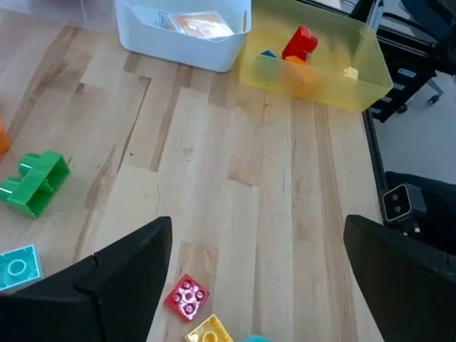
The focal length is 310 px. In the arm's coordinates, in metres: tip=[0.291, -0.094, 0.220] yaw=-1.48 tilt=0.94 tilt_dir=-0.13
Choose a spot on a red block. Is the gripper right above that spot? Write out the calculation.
Red block: at (187, 297)
Spot straight below the gripper: (178, 312)
Gap right in the image ≈ 0.007 m
Gap up in the image ≈ 0.013 m
Image right, in the arm's axes = (cos(yaw), sin(yaw)) = (cos(-1.48), sin(-1.48)) = (0.091, -0.996)
Image up, in the arm's axes = (-sin(yaw), cos(yaw)) = (0.996, 0.091)
Move = gap right × image right + gap up × image up = 0.007 × (0.091, -0.996) + 0.013 × (0.996, 0.091) = (0.014, -0.006) m
Target = tip + move = (0.291, -0.094) + (0.014, -0.006) = (0.305, -0.100) m
Distance to move = √(0.014² + (-0.006)²) = 0.015 m
Lined up (within 0.02 m)? 0.015 < 0.02, so yes
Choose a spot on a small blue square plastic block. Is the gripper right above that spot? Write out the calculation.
Small blue square plastic block: at (16, 269)
Spot straight below the gripper: (178, 312)
Gap right in the image ≈ -0.144 m
Gap up in the image ≈ 0.028 m
Image right, in the arm's axes = (cos(yaw), sin(yaw)) = (cos(-1.48), sin(-1.48)) = (0.091, -0.996)
Image up, in the arm's axes = (-sin(yaw), cos(yaw)) = (0.996, 0.091)
Move = gap right × image right + gap up × image up = -0.144 × (0.091, -0.996) + 0.028 × (0.996, 0.091) = (0.015, 0.146) m
Target = tip + move = (0.291, -0.094) + (0.015, 0.146) = (0.306, 0.052) m
Distance to move = √(0.015² + 0.146²) = 0.147 m
Lined up (within 0.02 m)? 0.147 ≥ 0.02, so no
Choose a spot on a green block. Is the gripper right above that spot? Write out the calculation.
Green block: at (27, 191)
Spot straight below the gripper: (178, 312)
Gap right in the image ≈ -0.156 m
Gap up in the image ≈ 0.098 m
Image right, in the arm's axes = (cos(yaw), sin(yaw)) = (cos(-1.48), sin(-1.48)) = (0.091, -0.996)
Image up, in the arm's axes = (-sin(yaw), cos(yaw)) = (0.996, 0.091)
Move = gap right × image right + gap up × image up = -0.156 × (0.091, -0.996) + 0.098 × (0.996, 0.091) = (0.083, 0.164) m
Target = tip + move = (0.291, -0.094) + (0.083, 0.164) = (0.374, 0.070) m
Distance to move = √(0.083² + 0.164²) = 0.184 m
Lined up (within 0.02 m)? 0.184 ≥ 0.02, so no
